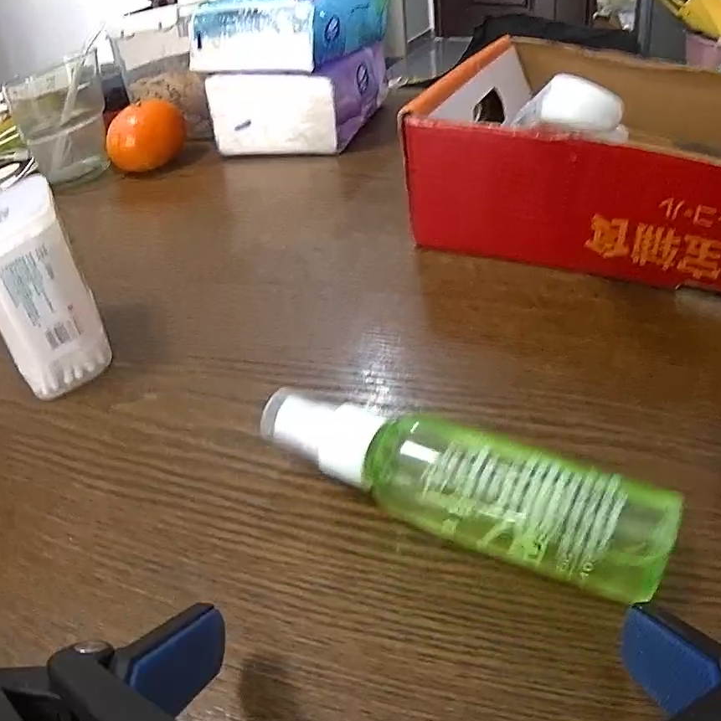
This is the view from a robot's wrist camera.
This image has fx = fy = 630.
To slide the green spray bottle at pixel <496, 504> away from the centre of the photo, which side of it should I push, left or right?
A) left
B) right
=> A
A hand reaching in from which edge of the photo is less likely to knock the green spray bottle at pixel <496, 504>, right or left?
A) left
B) right
=> A
